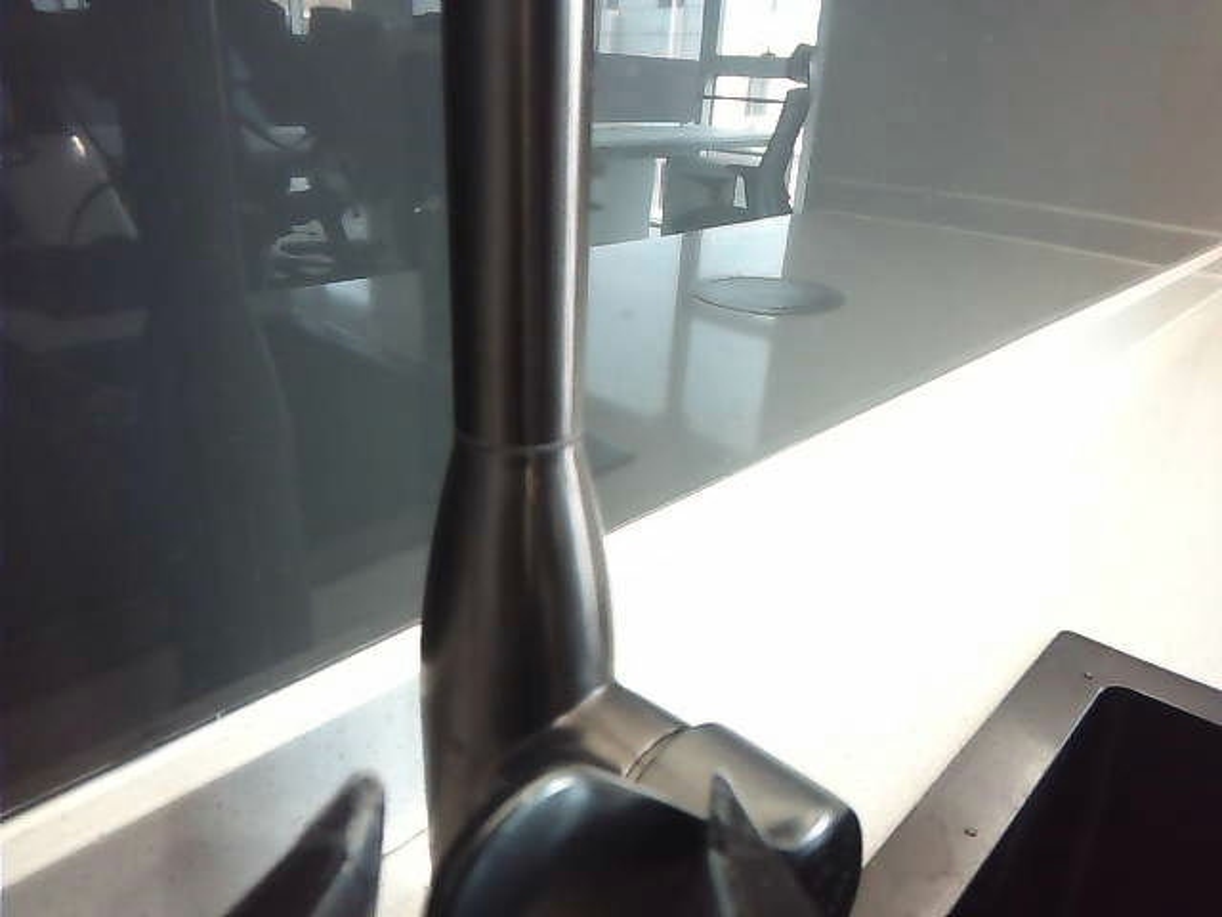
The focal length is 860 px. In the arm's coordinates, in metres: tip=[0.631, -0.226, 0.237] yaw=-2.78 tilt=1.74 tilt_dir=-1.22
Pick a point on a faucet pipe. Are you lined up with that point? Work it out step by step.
Faucet pipe: at (512, 383)
Where the gripper would land, going straight down: (542, 808)
Offset right in the picture: about -0.011 m
Offset up in the picture: about 0.074 m
Picture right, in the arm's axes = (cos(yaw), sin(yaw)) = (cos(-2.78), sin(-2.78)) = (-0.935, -0.354)
Picture up, in the arm's axes = (-sin(yaw), cos(yaw)) = (0.354, -0.935)
Move = offset right * picture right + offset up * picture up = -0.011 * (-0.935, -0.354) + 0.074 * (0.354, -0.935) = (0.036, -0.065) m
Target = tip + move = (0.631, -0.226) + (0.036, -0.065) = (0.667, -0.291) m
Length of the move = sqrt(0.036^2 + (-0.065)^2) = 0.074 m
Lined up (within 0.02 m)? 0.074 >= 0.02, so no
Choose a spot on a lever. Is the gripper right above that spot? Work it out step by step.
Lever: at (650, 824)
Where the gripper would land, going straight down: (542, 808)
Offset right in the picture: about 0.013 m
Offset up in the picture: about 0.005 m
Picture right, in the arm's axes = (cos(yaw), sin(yaw)) = (cos(-2.78), sin(-2.78)) = (-0.935, -0.354)
Picture up, in the arm's axes = (-sin(yaw), cos(yaw)) = (0.354, -0.935)
Move = offset right * picture right + offset up * picture up = 0.013 * (-0.935, -0.354) + 0.005 * (0.354, -0.935) = (-0.010, -0.009) m
Target = tip + move = (0.631, -0.226) + (-0.010, -0.009) = (0.621, -0.235) m
Length of the move = sqrt((-0.010)^2 + (-0.009)^2) = 0.013 m
Lined up (within 0.02 m)? 0.013 < 0.02, so yes
